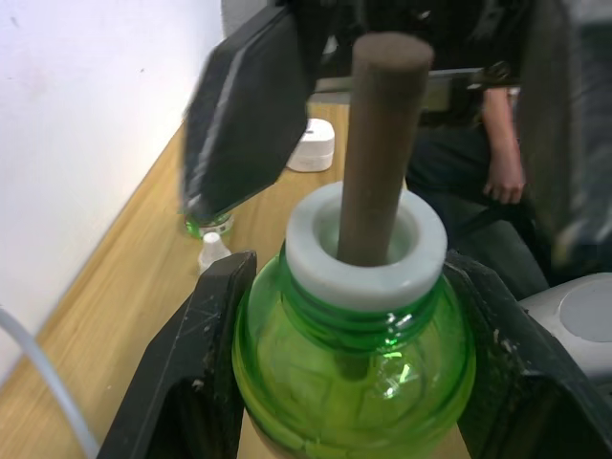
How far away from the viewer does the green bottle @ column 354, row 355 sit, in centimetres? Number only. 6.1
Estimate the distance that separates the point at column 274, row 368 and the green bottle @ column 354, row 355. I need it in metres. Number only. 0.013
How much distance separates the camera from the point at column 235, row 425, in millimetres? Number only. 69
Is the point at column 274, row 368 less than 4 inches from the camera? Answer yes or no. yes
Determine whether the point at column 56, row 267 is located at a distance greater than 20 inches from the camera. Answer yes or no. no
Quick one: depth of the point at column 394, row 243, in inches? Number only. 2.6
